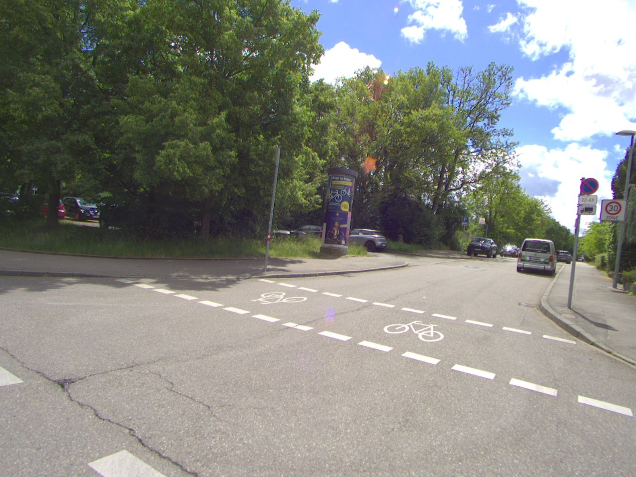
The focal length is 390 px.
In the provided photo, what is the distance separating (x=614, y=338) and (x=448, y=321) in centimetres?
298

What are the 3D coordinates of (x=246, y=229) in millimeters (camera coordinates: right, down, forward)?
(-3337, -397, 18608)

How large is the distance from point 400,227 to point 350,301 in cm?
2750

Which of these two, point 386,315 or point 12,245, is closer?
point 386,315

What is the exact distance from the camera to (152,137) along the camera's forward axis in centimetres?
1230

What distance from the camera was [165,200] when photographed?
17.2m

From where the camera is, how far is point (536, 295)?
12525mm

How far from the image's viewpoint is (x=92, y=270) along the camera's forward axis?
1017cm

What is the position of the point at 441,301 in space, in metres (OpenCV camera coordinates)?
(3.23, 1.56, 10.04)

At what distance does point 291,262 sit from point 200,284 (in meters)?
5.67

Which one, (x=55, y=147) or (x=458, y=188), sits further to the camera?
(x=458, y=188)

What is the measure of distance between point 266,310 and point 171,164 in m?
5.82

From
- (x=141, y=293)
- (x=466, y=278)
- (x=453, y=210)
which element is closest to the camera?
(x=141, y=293)

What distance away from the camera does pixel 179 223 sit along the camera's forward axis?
680 inches

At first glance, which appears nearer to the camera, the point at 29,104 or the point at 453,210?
the point at 29,104

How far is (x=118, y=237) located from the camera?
53.5 ft

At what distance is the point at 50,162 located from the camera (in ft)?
42.1

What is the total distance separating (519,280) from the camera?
16640 mm

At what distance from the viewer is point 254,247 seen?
16.8 metres

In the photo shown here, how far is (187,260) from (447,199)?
3385 centimetres

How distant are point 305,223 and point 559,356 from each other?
3169 cm

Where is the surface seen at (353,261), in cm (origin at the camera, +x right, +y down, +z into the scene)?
(168, 105, 1805)

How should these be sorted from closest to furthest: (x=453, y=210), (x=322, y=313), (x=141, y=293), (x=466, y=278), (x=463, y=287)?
(x=322, y=313), (x=141, y=293), (x=463, y=287), (x=466, y=278), (x=453, y=210)
